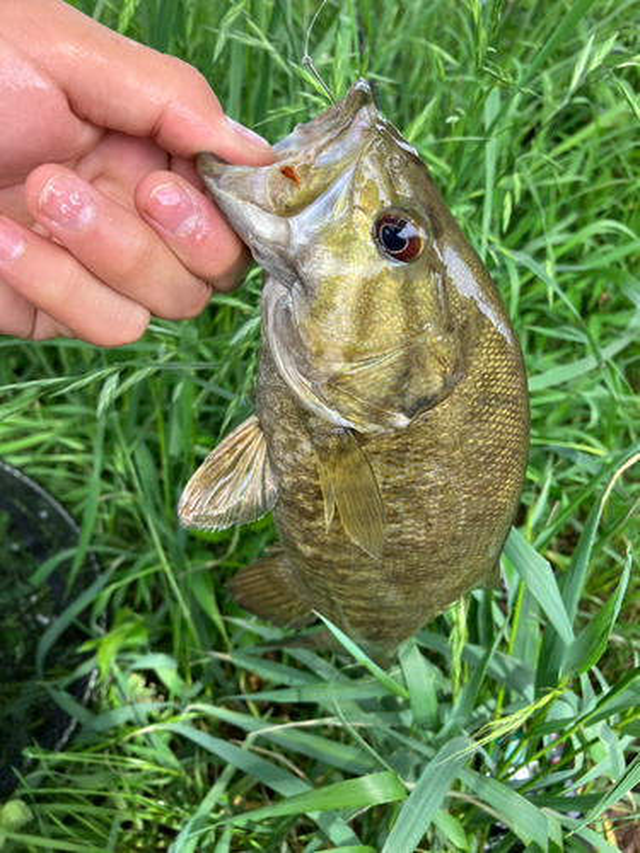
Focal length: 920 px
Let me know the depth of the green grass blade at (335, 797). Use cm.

41.6

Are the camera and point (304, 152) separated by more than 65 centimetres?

No.

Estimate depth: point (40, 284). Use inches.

16.3

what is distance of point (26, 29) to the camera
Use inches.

15.3

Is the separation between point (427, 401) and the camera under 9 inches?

No.

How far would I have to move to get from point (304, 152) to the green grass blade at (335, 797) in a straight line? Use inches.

11.1

